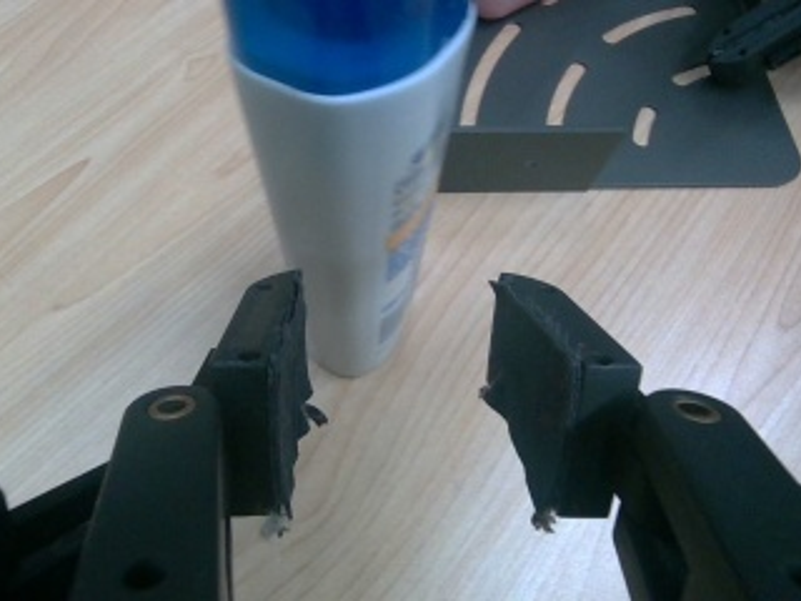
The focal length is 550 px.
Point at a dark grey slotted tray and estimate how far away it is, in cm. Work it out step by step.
Location: (719, 138)
Endpoints: (485, 97), (773, 91)
Span in pixels = √((773 - 485)² + (97 - 91)²) = 288 px
Actual span ≈ 13.9 cm
Depth = focal length × actual span / span in pixels = 550 × 13.9 / 288 = 26.5 cm
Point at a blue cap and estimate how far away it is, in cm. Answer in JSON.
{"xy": [374, 48], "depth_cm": 7.5}
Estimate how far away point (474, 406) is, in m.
0.20
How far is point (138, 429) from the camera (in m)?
0.07
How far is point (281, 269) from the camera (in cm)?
22.9
